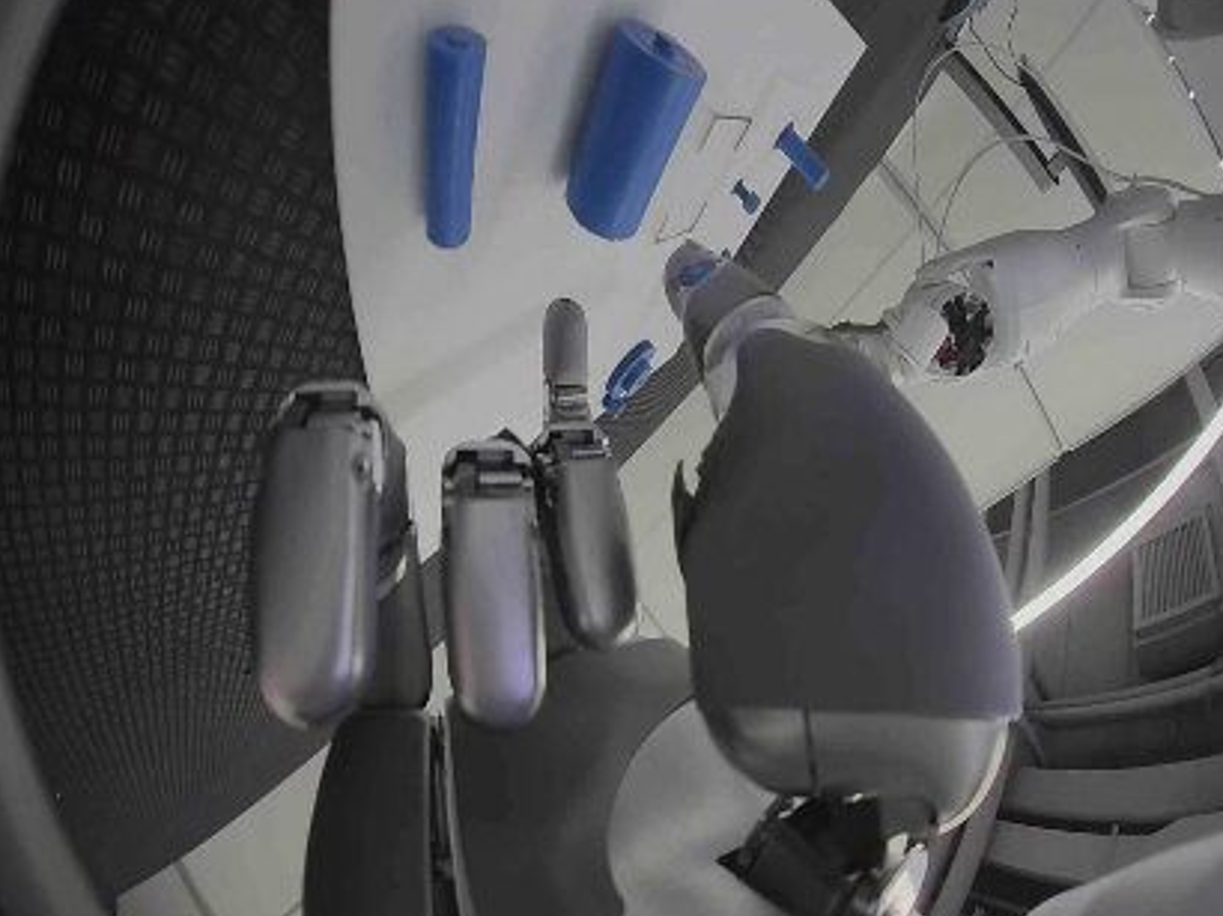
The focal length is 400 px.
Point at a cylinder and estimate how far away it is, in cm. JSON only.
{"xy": [648, 85], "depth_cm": 10.7}
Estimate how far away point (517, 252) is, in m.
0.159
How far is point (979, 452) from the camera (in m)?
1.230
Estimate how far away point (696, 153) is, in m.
0.178
